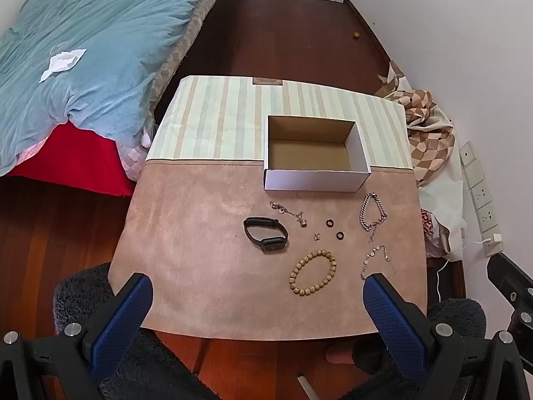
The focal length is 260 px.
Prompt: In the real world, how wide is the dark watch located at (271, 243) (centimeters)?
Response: 7.1 cm

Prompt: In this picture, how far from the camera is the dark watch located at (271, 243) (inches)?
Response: 15.6 in

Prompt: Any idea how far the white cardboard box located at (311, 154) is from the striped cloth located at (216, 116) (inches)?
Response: 8.8 in

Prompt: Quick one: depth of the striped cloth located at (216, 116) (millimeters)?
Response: 540 mm

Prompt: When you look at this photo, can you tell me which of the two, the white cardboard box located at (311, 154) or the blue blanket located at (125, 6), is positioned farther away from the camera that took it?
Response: the blue blanket

